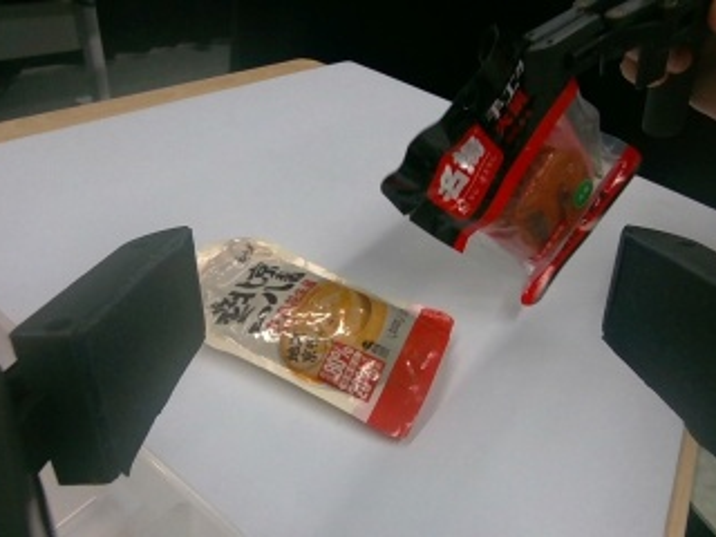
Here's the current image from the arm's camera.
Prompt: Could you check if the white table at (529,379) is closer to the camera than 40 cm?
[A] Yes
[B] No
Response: A

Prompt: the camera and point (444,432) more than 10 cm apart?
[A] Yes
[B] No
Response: A

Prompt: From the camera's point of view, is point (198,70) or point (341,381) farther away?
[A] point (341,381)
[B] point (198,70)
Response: B

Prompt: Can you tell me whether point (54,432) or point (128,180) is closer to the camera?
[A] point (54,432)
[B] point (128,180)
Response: A

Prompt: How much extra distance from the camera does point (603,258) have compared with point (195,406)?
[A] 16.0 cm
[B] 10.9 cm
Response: A

